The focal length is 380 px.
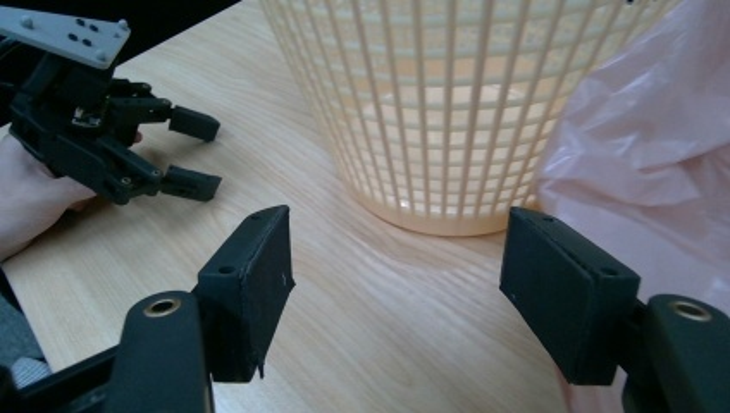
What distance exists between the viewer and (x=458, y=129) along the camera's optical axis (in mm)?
167

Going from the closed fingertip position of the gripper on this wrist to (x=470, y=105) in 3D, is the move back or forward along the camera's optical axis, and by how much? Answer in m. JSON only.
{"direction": "forward", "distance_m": 0.044}

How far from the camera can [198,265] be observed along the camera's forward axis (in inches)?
10.49

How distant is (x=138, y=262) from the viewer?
276 mm

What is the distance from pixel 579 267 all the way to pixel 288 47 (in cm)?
16.1

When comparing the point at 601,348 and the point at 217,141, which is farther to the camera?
the point at 217,141

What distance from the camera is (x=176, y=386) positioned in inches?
1.92

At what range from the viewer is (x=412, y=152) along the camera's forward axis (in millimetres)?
187

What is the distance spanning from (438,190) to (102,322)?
0.236 metres

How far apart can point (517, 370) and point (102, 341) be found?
253 mm

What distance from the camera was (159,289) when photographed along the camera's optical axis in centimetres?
25.8

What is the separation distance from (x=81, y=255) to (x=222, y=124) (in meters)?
0.165

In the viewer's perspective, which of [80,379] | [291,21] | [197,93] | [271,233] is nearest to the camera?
[80,379]

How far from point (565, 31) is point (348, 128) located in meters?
0.103

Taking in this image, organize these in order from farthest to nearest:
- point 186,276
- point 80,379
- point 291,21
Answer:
point 186,276, point 291,21, point 80,379

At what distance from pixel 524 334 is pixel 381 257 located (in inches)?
3.80

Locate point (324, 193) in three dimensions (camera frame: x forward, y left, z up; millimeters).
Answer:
(294, 31, 10)

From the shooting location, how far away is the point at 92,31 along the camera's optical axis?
0.772 feet

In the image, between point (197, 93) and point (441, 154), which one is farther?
point (197, 93)

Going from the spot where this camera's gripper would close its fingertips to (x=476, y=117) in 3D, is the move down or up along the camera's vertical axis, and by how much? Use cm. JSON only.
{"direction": "up", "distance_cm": 4.5}

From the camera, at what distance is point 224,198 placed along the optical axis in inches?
12.02

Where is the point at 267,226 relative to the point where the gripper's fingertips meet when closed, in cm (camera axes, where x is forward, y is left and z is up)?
(-2.5, 3.1, 0.2)

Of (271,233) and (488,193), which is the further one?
(488,193)

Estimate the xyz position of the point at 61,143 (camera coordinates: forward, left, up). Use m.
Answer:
(0.241, 0.197, 0.041)

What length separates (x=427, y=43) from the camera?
0.454ft

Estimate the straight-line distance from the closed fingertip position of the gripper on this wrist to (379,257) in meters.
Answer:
0.141

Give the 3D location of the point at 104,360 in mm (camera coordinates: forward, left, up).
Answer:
(60, 42, -25)
